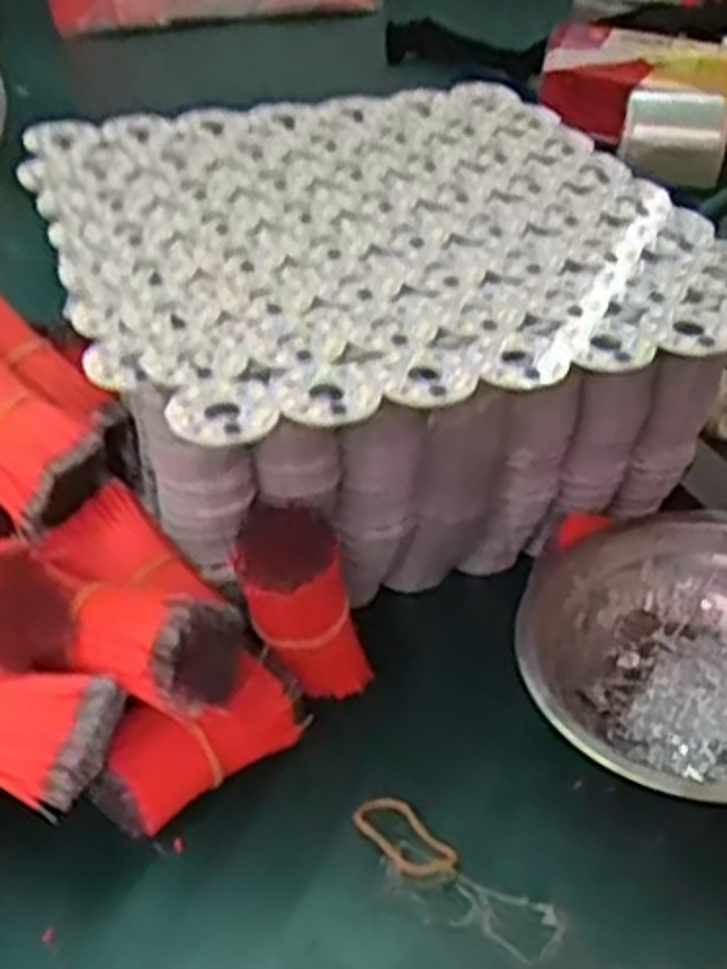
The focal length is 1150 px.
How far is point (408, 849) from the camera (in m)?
0.36
